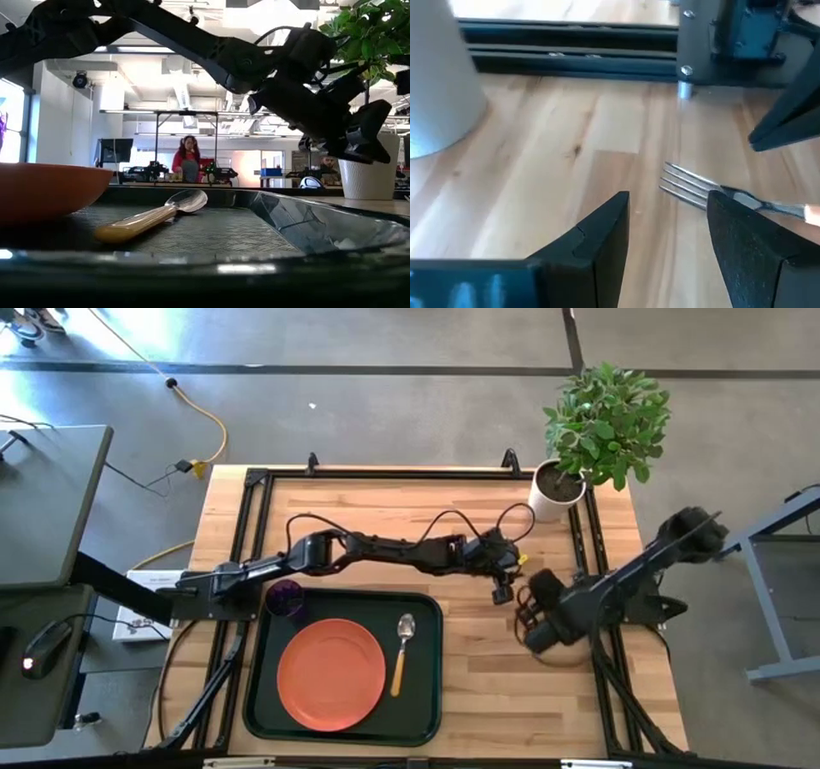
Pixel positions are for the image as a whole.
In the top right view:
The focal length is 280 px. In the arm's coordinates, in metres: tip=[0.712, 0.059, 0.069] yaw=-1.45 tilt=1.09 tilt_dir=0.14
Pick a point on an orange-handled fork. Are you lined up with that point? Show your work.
Orange-handled fork: pixel (689, 186)
Going straight down, the gripper lands at: (669, 267)
Gap right in the image: about 0.017 m
Gap up in the image: about 0.055 m
Image right, in the arm's axes = (cos(yaw), sin(yaw)) = (cos(-1.45), sin(-1.45)) = (0.121, -0.993)
Image up, in the arm's axes = (-sin(yaw), cos(yaw)) = (0.993, 0.121)
Move = gap right * image right + gap up * image up = 0.017 * (0.121, -0.993) + 0.055 * (0.993, 0.121) = (0.057, -0.010) m
New position = tip + move = (0.712, 0.059) + (0.057, -0.010) = (0.769, 0.049) m
Length of the move = sqrt(0.057^2 + (-0.010)^2) = 0.058 m
Lined up (within 0.02 m)? 0.058 >= 0.02, so no
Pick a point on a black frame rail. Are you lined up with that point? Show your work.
Black frame rail: pixel (569, 38)
Going straight down, the gripper lands at: (669, 267)
Gap right in the image: about -0.098 m
Gap up in the image: about 0.239 m
Image right, in the arm's axes = (cos(yaw), sin(yaw)) = (cos(-1.45), sin(-1.45)) = (0.121, -0.993)
Image up, in the arm's axes = (-sin(yaw), cos(yaw)) = (0.993, 0.121)
Move = gap right * image right + gap up * image up = -0.098 * (0.121, -0.993) + 0.239 * (0.993, 0.121) = (0.225, 0.126) m
New position = tip + move = (0.712, 0.059) + (0.225, 0.126) = (0.937, 0.185) m
Length of the move = sqrt(0.225^2 + 0.126^2) = 0.258 m
Lined up (within 0.02 m)? 0.258 >= 0.02, so no
